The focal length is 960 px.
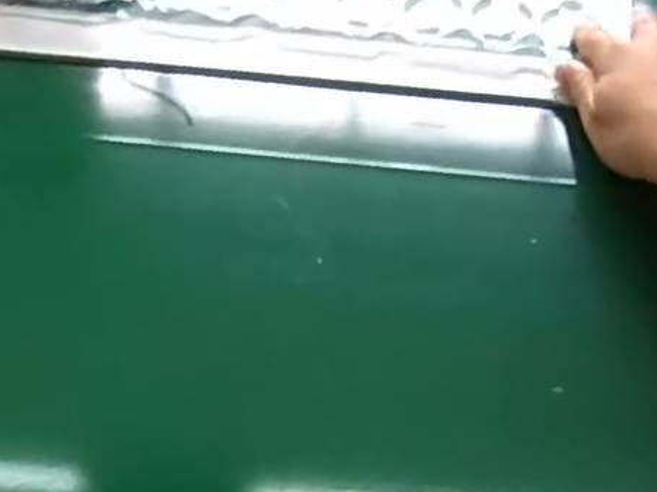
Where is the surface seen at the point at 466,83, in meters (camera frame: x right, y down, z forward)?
(0.084, -0.098, 0.572)

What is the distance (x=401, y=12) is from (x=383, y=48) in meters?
0.029

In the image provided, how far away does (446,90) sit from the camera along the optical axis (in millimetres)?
571

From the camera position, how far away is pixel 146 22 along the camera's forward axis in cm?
61.5

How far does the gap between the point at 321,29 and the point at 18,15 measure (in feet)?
0.601

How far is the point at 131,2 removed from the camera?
0.628m

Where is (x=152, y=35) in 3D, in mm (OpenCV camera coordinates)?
(-104, -127, 607)

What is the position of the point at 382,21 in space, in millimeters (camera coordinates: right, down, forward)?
(35, -139, 596)

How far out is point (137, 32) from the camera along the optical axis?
0.610 m

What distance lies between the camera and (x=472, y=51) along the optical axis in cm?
57.8

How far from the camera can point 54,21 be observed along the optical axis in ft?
2.039

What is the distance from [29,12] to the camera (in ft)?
2.048

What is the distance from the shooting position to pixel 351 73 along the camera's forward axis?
1.928 ft

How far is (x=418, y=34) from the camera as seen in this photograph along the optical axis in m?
0.590
